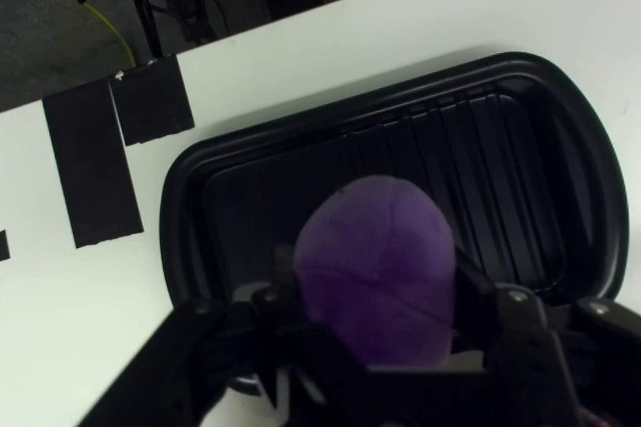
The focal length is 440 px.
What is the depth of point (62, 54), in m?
1.17
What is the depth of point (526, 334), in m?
0.10
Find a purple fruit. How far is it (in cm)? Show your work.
Position in the image: (374, 255)
Edges: (293, 268), (454, 272)
Apparent size = √((454 - 293)² + (272 - 268)²) = 161 px
Real size ≈ 5.4 cm
Depth = focal length × real size / apparent size = 440 × 5.4 / 161 = 14.8 cm
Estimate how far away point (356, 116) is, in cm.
25.3
